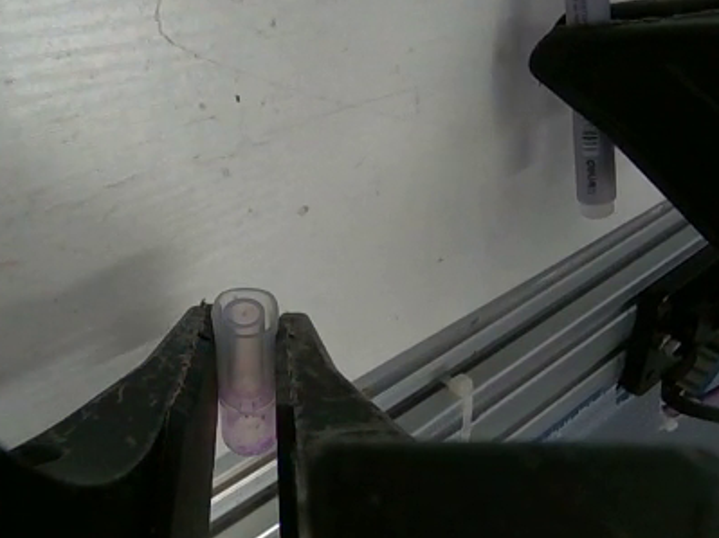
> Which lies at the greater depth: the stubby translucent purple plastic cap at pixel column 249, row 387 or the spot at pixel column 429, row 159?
The spot at pixel column 429, row 159.
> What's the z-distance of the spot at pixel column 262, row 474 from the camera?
241 millimetres.
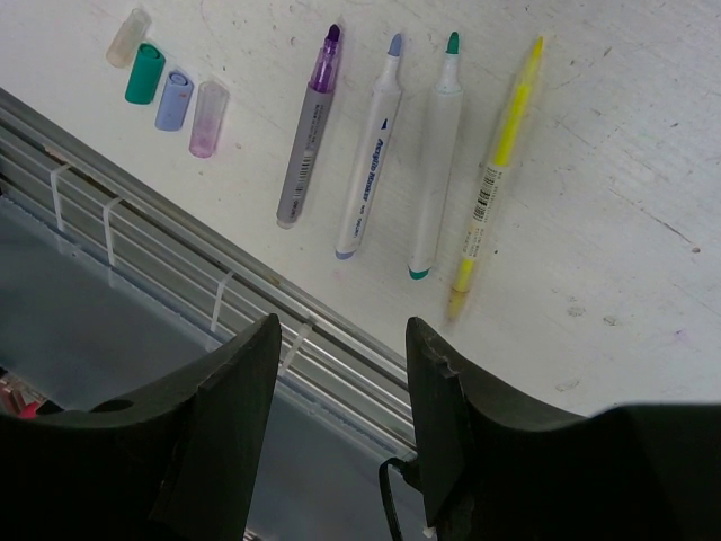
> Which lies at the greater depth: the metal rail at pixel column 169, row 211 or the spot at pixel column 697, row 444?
The metal rail at pixel column 169, row 211.
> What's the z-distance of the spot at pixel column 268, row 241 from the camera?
267 millimetres.
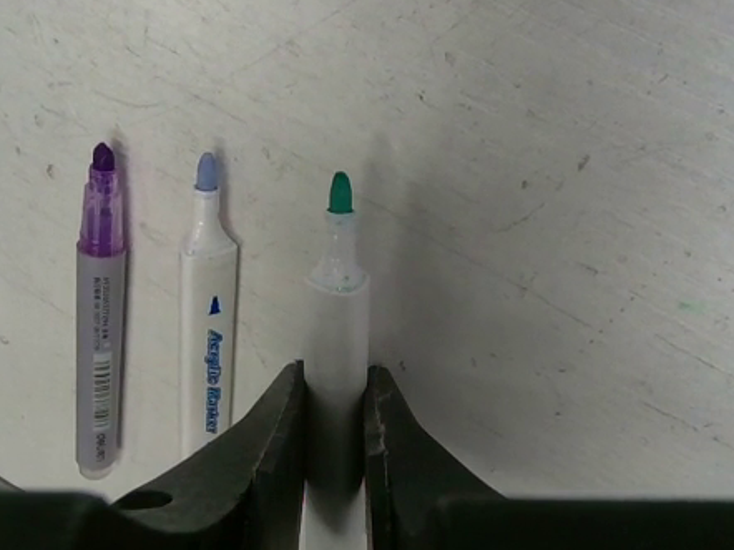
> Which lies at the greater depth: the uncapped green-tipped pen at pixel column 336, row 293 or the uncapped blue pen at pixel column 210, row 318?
The uncapped blue pen.
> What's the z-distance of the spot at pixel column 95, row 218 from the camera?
146 millimetres.
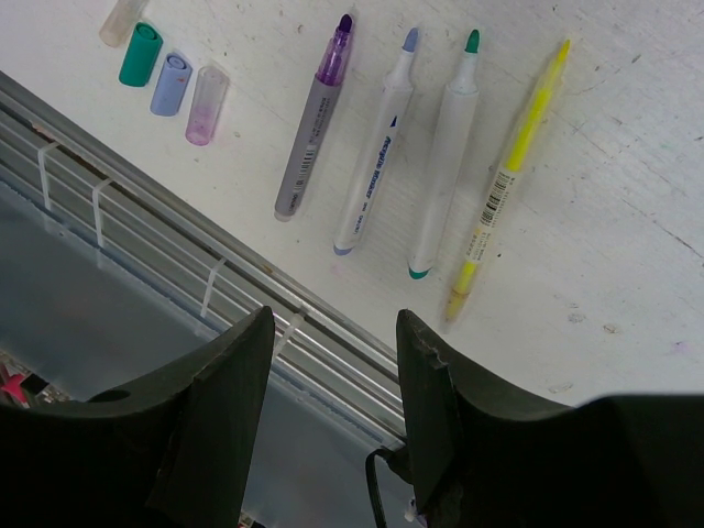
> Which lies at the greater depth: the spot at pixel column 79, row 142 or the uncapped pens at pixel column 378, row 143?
The spot at pixel column 79, row 142.
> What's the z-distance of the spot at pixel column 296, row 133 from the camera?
195 millimetres.
